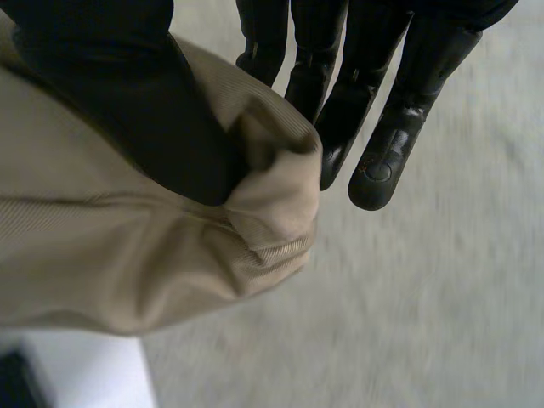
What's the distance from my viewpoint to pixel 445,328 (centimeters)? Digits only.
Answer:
41.0
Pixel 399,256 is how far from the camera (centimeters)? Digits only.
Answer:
43.7
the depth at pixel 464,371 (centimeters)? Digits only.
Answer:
39.7
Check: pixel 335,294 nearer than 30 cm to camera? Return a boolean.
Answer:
False
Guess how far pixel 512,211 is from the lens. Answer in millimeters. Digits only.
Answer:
430
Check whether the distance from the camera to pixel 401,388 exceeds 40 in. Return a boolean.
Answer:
False
